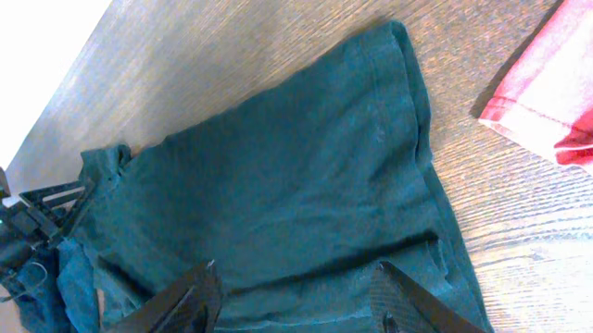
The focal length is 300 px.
> The distance from the gripper fingertips to the red cloth at [538, 111] is what? Reply in plain English.
Roughly 17.0 cm.
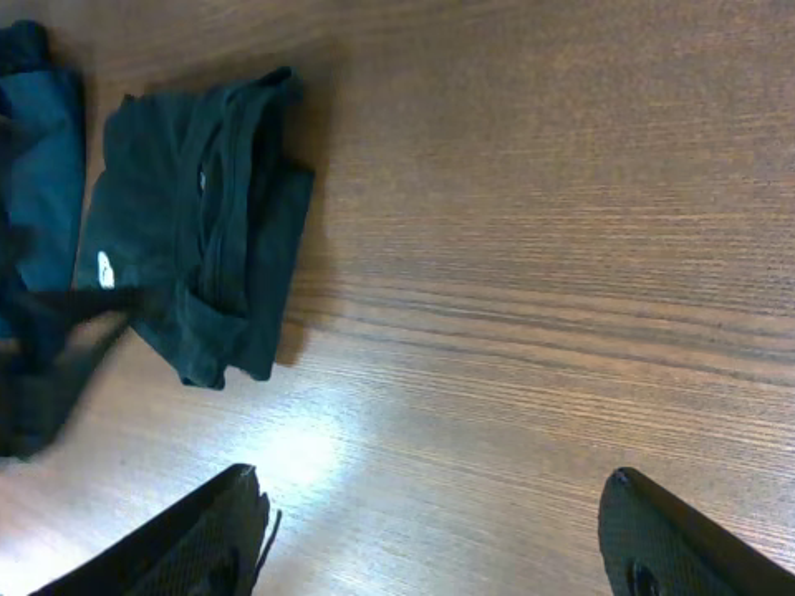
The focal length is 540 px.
> The distance from the gripper fingertips to the green cloth at [201, 192] is what? Reply in plain English.
Roughly 28.7 cm.
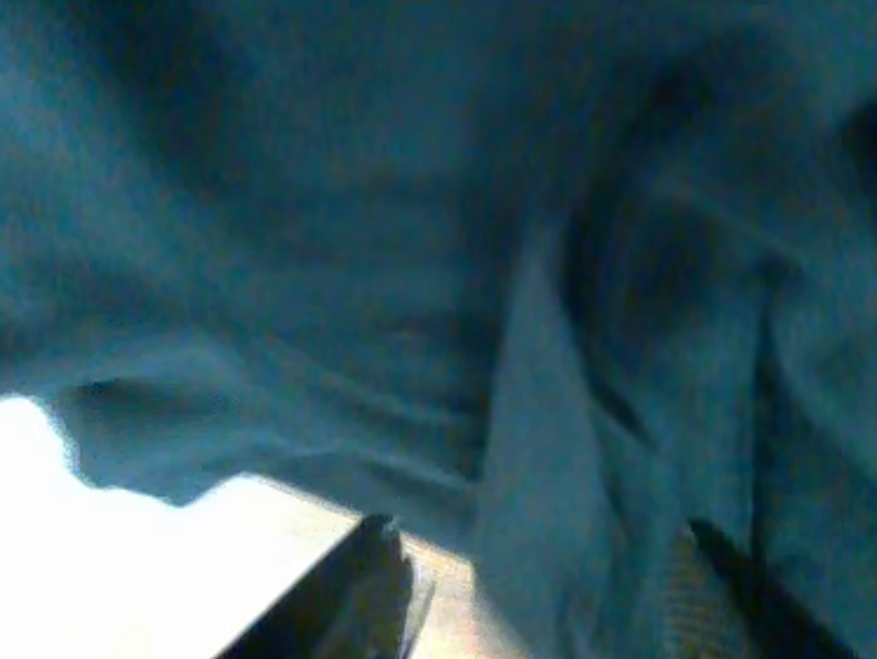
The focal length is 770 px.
> The distance from the gripper fingertips to the navy cloth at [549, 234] is what? Reply in plain English.
Roughly 7.5 cm.
